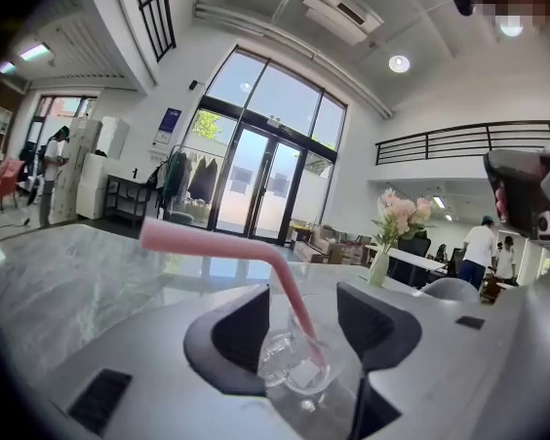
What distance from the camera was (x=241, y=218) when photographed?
11.427 ft

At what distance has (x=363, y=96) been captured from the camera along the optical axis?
10.742ft

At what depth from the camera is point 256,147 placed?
3.34m

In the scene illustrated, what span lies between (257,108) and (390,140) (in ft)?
13.62

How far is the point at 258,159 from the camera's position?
3408 millimetres

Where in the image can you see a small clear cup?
(293,360)

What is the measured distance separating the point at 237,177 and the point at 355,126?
3838 millimetres

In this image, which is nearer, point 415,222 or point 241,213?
point 415,222

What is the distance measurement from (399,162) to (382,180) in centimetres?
81.2

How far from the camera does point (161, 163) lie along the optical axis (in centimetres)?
234.0

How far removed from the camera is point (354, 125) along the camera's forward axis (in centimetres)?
362.2

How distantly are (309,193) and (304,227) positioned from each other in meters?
0.96

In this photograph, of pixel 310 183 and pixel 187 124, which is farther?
pixel 310 183

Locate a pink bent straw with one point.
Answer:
(282, 272)

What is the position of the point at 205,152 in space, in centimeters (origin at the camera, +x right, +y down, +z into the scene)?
(-147.4, -138.0, 278.8)

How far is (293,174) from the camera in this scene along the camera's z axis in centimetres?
369.0

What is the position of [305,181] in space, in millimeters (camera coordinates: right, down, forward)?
(808, -1018, 3768)

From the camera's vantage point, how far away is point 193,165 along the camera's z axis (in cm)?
273.0

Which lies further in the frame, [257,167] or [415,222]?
[257,167]
